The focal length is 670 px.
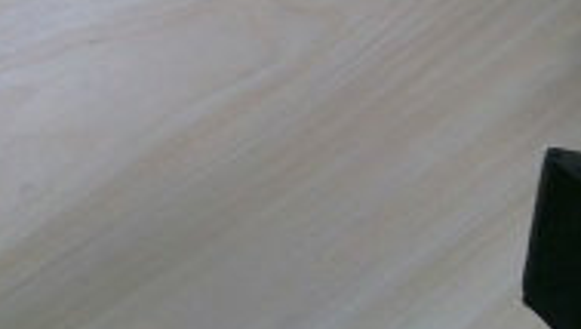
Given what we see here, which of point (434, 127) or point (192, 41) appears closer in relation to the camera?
point (192, 41)

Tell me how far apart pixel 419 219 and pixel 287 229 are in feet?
0.186

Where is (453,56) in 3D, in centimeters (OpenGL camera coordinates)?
(6.3, 4.3, -27.9)

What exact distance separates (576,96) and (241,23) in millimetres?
162

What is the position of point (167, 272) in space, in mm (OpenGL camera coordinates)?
(-40, -34, -211)

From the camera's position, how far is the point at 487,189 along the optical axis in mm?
281

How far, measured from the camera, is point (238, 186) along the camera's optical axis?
22.6 cm

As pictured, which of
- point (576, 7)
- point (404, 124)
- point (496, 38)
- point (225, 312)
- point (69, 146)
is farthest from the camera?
point (576, 7)

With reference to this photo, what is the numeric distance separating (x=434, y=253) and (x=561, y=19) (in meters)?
0.124

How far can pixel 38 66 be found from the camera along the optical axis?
0.195 metres

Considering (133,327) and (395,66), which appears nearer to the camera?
(133,327)

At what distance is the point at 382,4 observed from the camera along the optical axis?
26.4cm

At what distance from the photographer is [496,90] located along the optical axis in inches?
11.37

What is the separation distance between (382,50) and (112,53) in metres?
0.106

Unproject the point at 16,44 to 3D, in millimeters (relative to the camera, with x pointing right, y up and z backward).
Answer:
(-84, 37, -193)

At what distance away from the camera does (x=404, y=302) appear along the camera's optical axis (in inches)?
10.07

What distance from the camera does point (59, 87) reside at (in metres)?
0.198

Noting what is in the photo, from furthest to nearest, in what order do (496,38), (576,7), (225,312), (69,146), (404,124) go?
(576,7) → (496,38) → (404,124) → (225,312) → (69,146)

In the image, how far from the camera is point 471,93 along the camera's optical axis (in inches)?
11.10

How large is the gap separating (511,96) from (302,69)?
3.91 inches

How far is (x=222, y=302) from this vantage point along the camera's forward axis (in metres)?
0.220

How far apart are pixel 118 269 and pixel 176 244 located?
21mm
